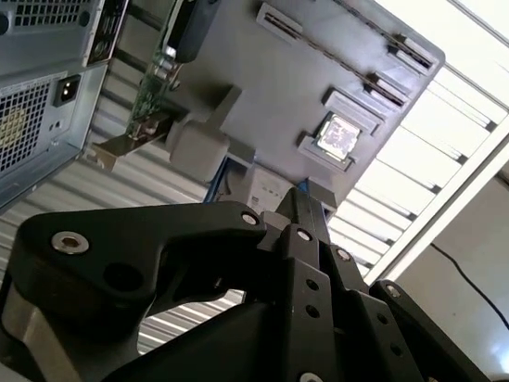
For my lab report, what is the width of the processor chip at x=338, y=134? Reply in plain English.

Somewhere near 3.6 cm.

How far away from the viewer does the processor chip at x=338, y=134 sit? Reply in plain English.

I'd say 34.5 cm.

